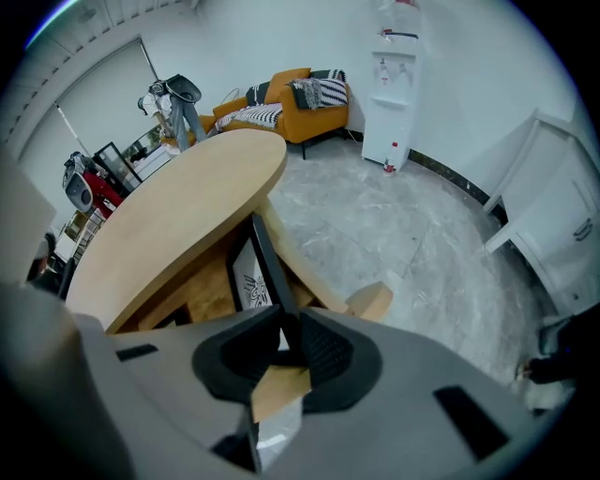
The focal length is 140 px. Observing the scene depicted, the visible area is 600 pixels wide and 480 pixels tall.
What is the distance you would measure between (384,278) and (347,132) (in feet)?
4.592

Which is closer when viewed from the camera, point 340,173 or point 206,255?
point 206,255

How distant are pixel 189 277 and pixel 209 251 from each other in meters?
0.061

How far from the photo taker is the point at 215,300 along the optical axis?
0.201 metres

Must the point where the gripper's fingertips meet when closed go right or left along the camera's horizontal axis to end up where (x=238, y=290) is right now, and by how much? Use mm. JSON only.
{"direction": "left", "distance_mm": 58}

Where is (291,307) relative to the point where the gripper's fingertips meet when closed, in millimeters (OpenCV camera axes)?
(6, 3, 5)

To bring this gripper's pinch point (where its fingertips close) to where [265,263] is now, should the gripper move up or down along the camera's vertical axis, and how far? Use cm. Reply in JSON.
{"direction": "up", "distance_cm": 3.1}

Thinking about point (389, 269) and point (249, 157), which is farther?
point (389, 269)

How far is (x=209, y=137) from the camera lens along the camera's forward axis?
1.760m

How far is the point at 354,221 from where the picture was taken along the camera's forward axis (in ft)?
2.137

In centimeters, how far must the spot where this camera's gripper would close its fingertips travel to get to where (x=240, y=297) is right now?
7.9

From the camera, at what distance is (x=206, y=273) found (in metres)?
0.225

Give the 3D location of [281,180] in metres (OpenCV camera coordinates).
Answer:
(-0.069, -0.407, 0.932)

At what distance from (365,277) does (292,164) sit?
94.6cm

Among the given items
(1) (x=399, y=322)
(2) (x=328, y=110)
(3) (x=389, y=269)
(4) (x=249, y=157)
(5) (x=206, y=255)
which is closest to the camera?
(4) (x=249, y=157)

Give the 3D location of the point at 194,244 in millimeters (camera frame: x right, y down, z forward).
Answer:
(-95, 4, 124)

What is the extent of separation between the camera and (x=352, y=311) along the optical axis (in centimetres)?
12.4

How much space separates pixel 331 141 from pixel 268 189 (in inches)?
56.86

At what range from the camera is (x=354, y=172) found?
0.869m

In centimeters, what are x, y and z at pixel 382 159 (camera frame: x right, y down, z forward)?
(62.9, -55.7, 81.7)

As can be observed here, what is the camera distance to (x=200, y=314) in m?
0.190

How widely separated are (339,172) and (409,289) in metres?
0.805

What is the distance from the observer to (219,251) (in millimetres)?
244

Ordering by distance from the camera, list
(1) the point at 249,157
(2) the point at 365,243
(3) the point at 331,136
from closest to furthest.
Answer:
(1) the point at 249,157, (2) the point at 365,243, (3) the point at 331,136

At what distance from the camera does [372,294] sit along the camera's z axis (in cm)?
12.5

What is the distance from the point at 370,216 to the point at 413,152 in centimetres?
86.1

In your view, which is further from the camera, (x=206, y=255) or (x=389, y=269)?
(x=389, y=269)
